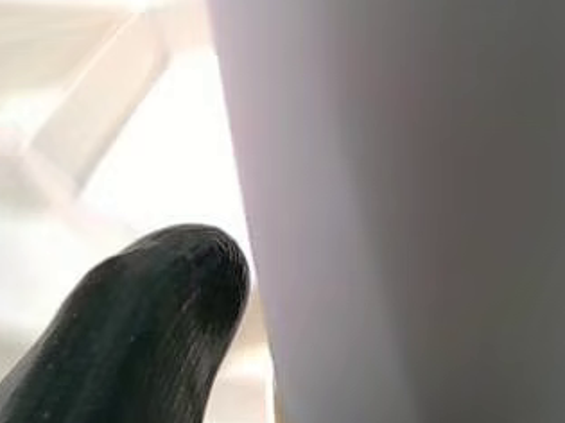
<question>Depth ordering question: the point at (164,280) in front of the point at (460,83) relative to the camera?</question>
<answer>no</answer>
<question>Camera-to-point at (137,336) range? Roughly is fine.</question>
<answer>71 mm</answer>
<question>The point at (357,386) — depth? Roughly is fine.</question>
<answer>62 mm</answer>
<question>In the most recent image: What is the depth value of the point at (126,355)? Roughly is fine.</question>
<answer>68 mm</answer>
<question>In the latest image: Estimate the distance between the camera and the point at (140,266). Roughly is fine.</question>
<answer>80 mm</answer>
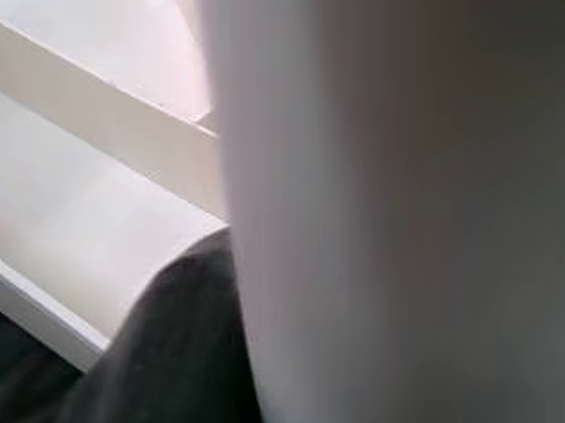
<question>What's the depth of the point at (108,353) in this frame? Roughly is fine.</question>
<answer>66 mm</answer>
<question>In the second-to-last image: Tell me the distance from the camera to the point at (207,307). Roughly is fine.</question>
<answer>84 mm</answer>
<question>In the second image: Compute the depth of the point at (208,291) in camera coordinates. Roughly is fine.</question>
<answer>67 mm</answer>
